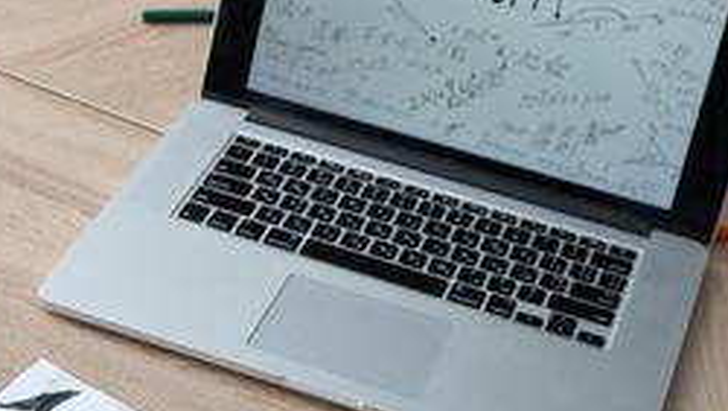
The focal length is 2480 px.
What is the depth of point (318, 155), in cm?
159.9
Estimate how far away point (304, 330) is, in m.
1.48
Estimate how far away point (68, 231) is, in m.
1.53
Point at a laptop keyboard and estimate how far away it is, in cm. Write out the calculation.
Pixel: (417, 240)
Opposite edges: (202, 182), (621, 298)
Apparent span = sqrt((621 - 202)^2 + (298 - 182)^2) = 435 px
True span ≈ 27.2 cm
Distance = focal length * true span / apparent span = 2480 * 27.2 / 435 = 155.1 cm
